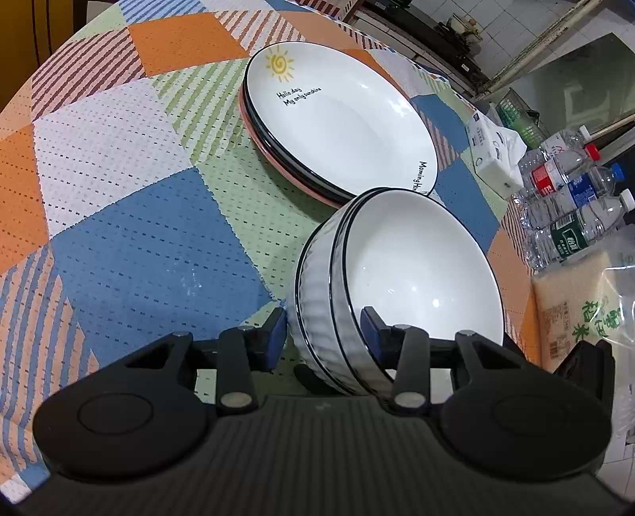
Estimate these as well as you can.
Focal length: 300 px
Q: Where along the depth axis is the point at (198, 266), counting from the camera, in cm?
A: approx. 18.7 centimeters
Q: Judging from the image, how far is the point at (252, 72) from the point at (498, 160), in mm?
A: approx. 389 millimeters
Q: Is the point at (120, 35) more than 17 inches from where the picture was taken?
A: no
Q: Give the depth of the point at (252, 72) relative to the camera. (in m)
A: approx. 0.213 meters
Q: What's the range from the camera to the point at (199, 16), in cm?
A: approx. 28.6 centimeters
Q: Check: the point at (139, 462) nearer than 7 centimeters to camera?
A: yes
